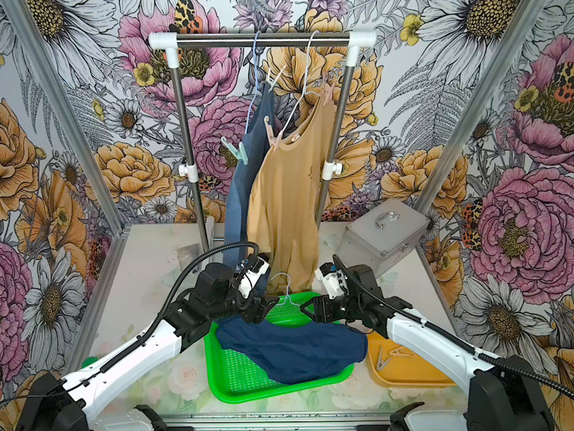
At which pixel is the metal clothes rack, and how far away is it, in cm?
(171, 42), 59.0 cm
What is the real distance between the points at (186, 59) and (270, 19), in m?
0.235
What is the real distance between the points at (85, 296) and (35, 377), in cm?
29.7
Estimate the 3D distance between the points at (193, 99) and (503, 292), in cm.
102.0
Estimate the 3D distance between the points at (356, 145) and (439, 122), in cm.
25.3
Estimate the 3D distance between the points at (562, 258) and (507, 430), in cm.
47.4
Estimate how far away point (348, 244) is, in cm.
104.3
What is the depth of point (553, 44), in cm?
68.8
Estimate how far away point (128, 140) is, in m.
0.996
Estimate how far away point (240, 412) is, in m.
0.816
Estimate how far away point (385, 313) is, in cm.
60.7
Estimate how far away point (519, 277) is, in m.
0.780
